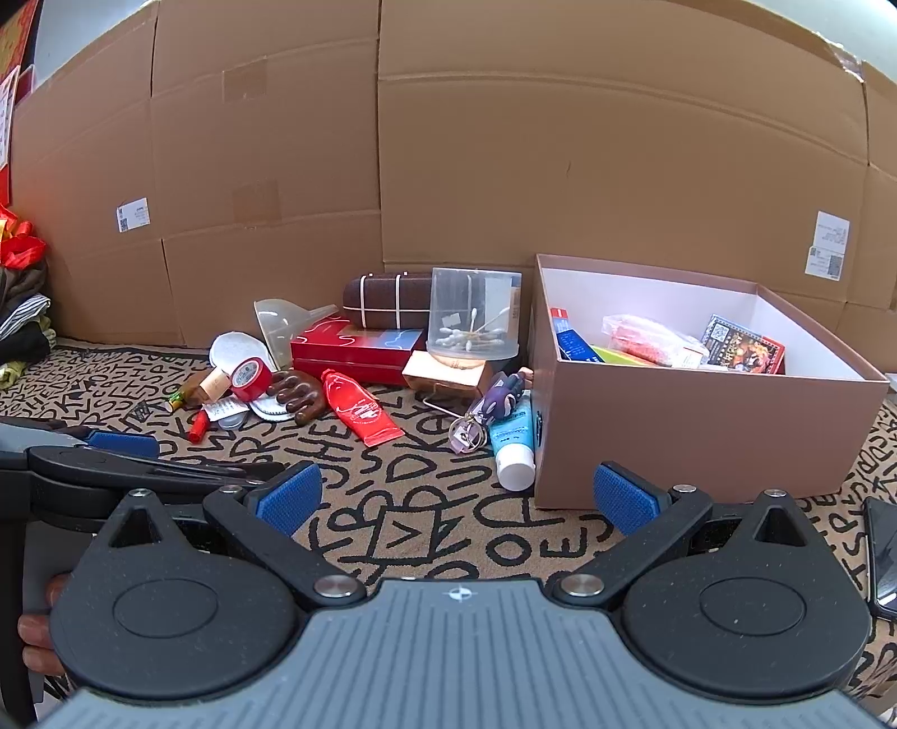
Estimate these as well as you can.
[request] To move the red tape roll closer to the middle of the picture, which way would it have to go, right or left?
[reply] right
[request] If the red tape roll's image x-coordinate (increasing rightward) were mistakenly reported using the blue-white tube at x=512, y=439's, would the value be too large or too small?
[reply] too large
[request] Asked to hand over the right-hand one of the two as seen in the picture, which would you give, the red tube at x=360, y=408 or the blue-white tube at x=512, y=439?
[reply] the blue-white tube
